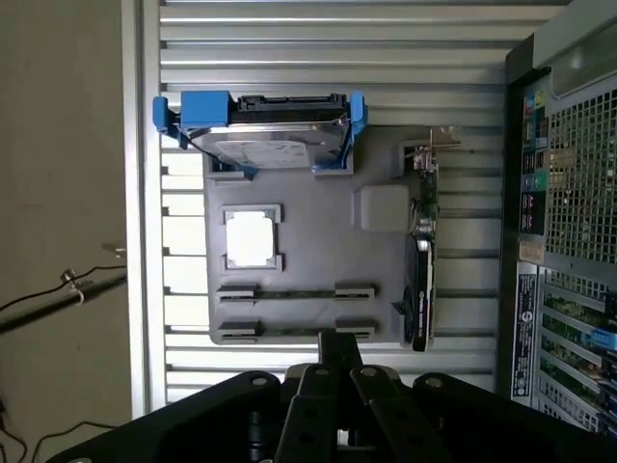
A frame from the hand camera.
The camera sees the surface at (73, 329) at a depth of 126.8 centimeters.
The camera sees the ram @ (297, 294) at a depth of 36.6 centimeters.
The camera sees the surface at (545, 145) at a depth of 31.1 centimeters.
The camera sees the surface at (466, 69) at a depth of 35.8 centimeters.
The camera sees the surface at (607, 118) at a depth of 24.7 centimeters.
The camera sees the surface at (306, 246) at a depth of 36.3 centimeters.
